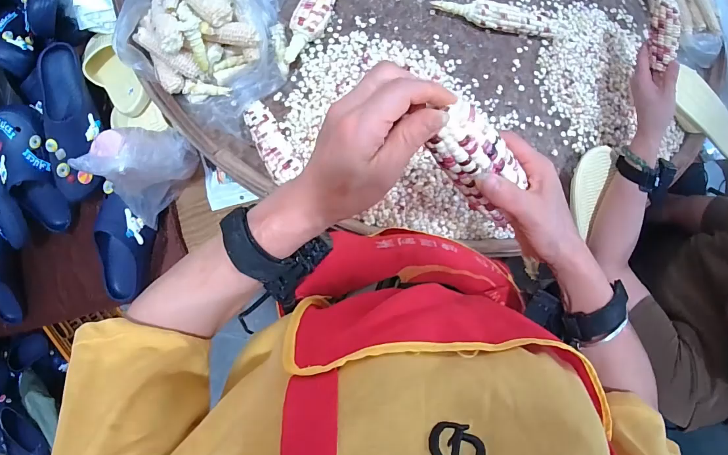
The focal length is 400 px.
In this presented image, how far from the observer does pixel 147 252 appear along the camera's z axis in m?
0.621

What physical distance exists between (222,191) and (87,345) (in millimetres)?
439

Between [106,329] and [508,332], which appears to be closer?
[508,332]

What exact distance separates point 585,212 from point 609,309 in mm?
331

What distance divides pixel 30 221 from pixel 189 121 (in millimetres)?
401

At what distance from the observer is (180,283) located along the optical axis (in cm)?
27.4

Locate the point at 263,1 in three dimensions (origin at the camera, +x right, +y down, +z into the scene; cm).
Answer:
(-14.5, -35.9, 54.7)

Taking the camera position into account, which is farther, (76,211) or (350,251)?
(76,211)

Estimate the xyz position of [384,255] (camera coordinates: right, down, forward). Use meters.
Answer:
(0.020, 0.028, 0.399)

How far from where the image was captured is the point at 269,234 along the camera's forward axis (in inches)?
10.53

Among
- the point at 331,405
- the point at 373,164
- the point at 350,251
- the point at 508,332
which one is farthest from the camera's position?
the point at 350,251

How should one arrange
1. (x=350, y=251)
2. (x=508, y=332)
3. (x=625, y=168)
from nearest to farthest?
(x=508, y=332) → (x=350, y=251) → (x=625, y=168)

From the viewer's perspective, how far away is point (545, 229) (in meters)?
0.276

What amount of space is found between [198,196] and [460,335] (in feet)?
1.870

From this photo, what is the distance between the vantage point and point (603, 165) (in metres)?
0.538

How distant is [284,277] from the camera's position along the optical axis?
1.045ft

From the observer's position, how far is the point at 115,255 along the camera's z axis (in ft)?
1.981

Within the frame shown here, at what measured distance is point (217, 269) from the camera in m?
0.275

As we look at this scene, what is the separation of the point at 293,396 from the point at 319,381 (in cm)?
1.4

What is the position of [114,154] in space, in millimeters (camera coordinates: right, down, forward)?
(-276, -88, 384)

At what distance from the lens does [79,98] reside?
0.525 metres

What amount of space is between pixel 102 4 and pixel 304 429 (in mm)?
761
